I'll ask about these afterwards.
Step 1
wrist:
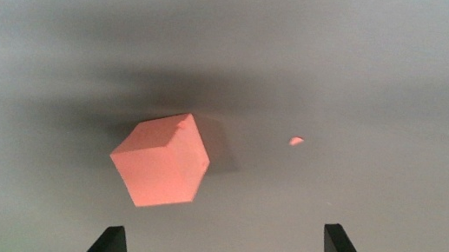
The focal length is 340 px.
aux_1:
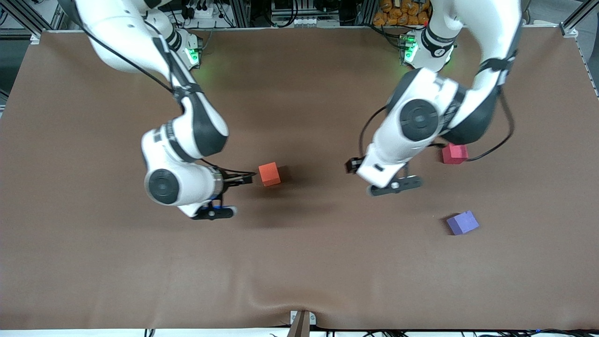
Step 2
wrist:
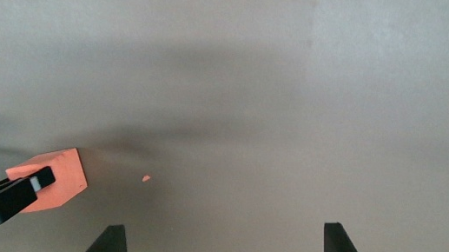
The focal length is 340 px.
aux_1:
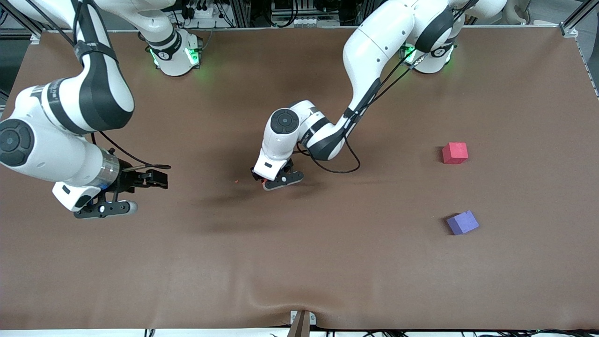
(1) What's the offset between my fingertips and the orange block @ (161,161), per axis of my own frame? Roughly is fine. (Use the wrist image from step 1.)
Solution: 2 inches left; 0 inches up; 4 inches forward
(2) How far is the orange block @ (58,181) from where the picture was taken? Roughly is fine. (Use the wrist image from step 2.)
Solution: ~17 inches
